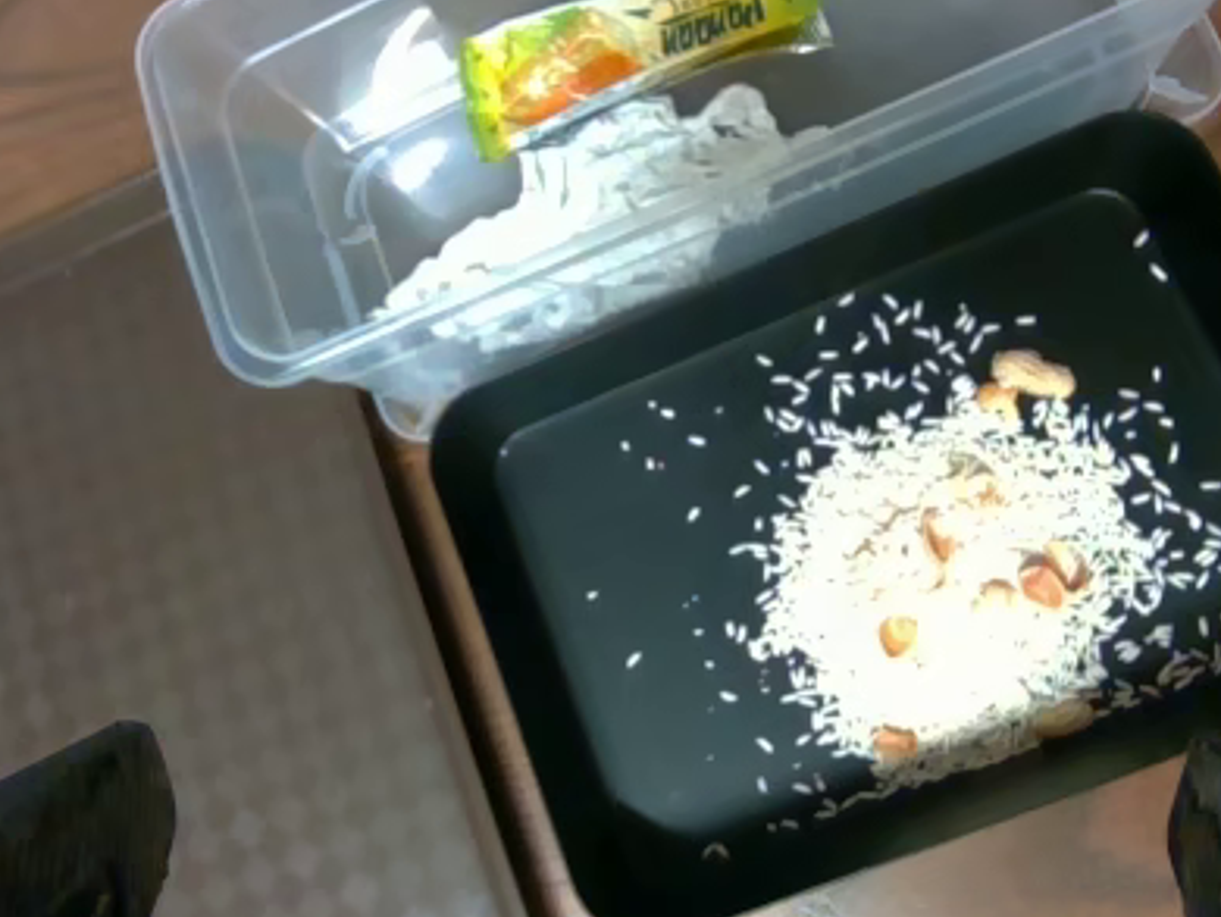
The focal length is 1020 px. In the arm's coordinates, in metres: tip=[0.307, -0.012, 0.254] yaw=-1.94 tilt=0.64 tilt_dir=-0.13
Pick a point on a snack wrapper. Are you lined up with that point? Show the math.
Snack wrapper: at (599, 48)
Going straight down, the gripper lands at: (793, 689)
Error right in the picture: about -0.065 m
Error up in the picture: about 0.226 m
Picture right, in the arm's axes = (cos(yaw), sin(yaw)) = (cos(-1.94), sin(-1.94)) = (-0.361, -0.933)
Picture up, in the arm's axes = (-sin(yaw), cos(yaw)) = (0.933, -0.361)
Move = error right * picture right + error up * picture up = -0.065 * (-0.361, -0.933) + 0.226 * (0.933, -0.361) = (0.234, -0.021) m
New position = tip + move = (0.307, -0.012) + (0.234, -0.021) = (0.541, -0.033) m
Distance to move = sqrt(0.234^2 + (-0.021)^2) = 0.235 m
Lined up (within 0.02 m)? 0.235 >= 0.02, so no
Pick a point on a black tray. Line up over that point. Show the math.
Black tray: at (1053, 236)
Going straight down, the gripper lands at: (793, 689)
Error right in the picture: about 0.094 m
Error up in the picture: about 0.157 m
Picture right, in the arm's axes = (cos(yaw), sin(yaw)) = (cos(-1.94), sin(-1.94)) = (-0.361, -0.933)
Picture up, in the arm's axes = (-sin(yaw), cos(yaw)) = (0.933, -0.361)
Move = error right * picture right + error up * picture up = 0.094 * (-0.361, -0.933) + 0.157 * (0.933, -0.361) = (0.113, -0.144) m
New position = tip + move = (0.307, -0.012) + (0.113, -0.144) = (0.420, -0.156) m
Distance to move = sqrt(0.113^2 + (-0.144)^2) = 0.183 m
Lined up before moving (within 0.02 m)? 0.183 >= 0.02, so no
